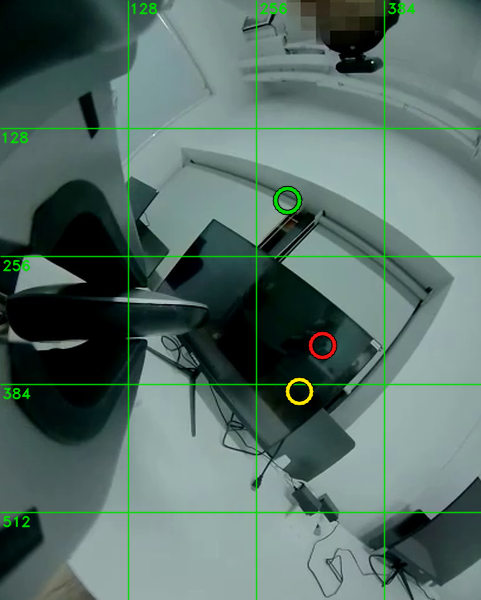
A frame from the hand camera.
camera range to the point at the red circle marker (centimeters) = 36.8
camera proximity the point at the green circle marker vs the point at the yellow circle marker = point at the yellow circle marker
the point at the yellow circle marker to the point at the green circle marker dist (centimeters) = 105.4
